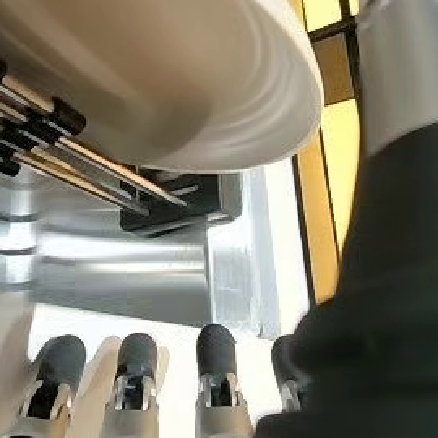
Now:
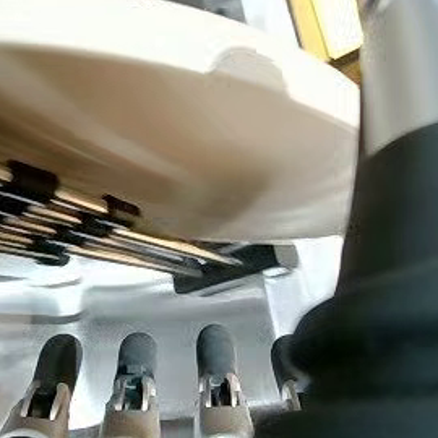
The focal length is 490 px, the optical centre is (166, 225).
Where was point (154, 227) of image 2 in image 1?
[100, 144]
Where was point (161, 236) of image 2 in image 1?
[106, 155]
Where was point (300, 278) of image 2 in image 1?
[241, 226]
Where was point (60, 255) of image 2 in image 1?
[9, 161]
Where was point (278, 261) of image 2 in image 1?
[220, 206]
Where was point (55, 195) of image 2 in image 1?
[3, 81]
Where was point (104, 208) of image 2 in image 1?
[50, 108]
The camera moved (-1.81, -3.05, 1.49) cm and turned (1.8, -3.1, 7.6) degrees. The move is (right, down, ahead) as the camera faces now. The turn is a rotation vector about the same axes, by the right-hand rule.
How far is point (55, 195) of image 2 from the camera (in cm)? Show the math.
Same point in image 1: (3, 81)
Lens distortion: small
Corrected for the turn = (3, 81) rotated by (-1.8, 3.1, -7.6) degrees = (17, 120)
Parallax in y = 120 - 195 = -75 px
Pixels from centre = 120 - 225 = -105 px
Depth = (focal length · move down - pixels from centre · move ahead) / parallax = (490 · (-3.05) - (-105) · 1.49) / (-75) = (-1494.5 - (-156.45)) / (-75) = -1338.05 / (-75) = 17.8 cm
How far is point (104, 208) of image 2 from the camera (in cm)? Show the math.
Same point in image 1: (50, 108)
Lens distortion: small
Corrected for the turn = (50, 108) rotated by (-1.8, 3.1, -7.6) degrees = (65, 140)
Parallax in y = 140 - 208 = -68 px
Pixels from centre = 140 - 225 = -85 px
Depth = (focal length · move down - pixels from centre · move ahead) / parallax = (490 · (-3.05) - (-85) · 1.49) / (-68) = (-1494.5 - (-126.65)) / (-68) = -1367.85 / (-68) = 20.1 cm
